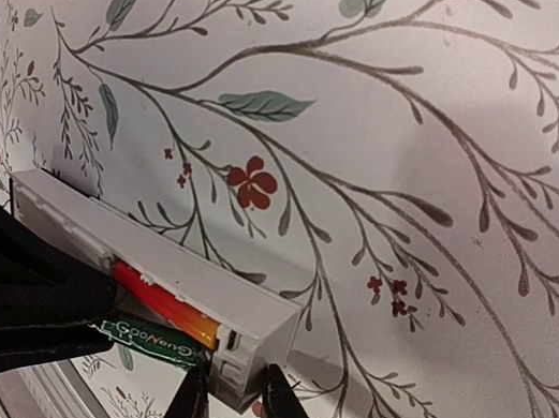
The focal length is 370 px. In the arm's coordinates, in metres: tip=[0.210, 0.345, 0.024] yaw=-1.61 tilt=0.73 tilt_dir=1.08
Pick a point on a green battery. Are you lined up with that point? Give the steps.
Green battery: pixel (167, 344)
Going straight down, the gripper lands at: (265, 352)
Offset right in the image ≈ -0.016 m
Offset up in the image ≈ 0.008 m
Image right, in the arm's axes = (cos(yaw), sin(yaw)) = (cos(-1.61), sin(-1.61)) = (-0.039, -0.999)
Image up, in the arm's axes = (-sin(yaw), cos(yaw)) = (0.999, -0.039)
Move = offset right × image right + offset up × image up = -0.016 × (-0.039, -0.999) + 0.008 × (0.999, -0.039) = (0.009, 0.016) m
Target = tip + move = (0.210, 0.345) + (0.009, 0.016) = (0.219, 0.361) m
Distance to move = √(0.009² + 0.016²) = 0.018 m
Lined up (within 0.02 m)? 0.018 < 0.02, so yes
